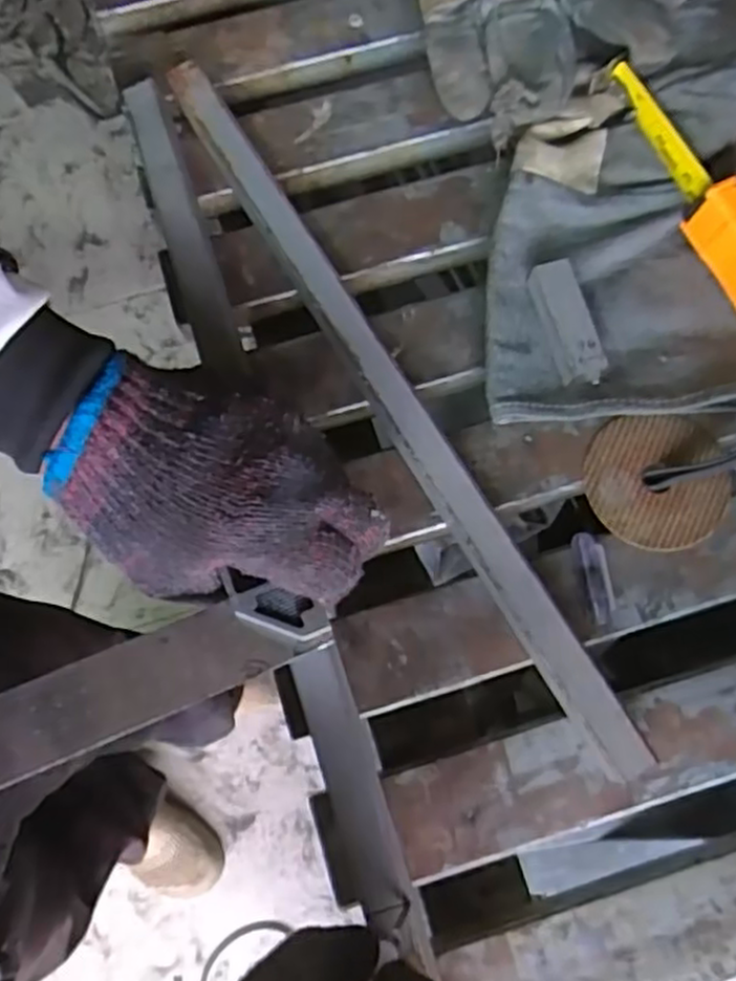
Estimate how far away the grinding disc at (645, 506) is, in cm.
38.6
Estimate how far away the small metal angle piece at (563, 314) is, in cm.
39.7
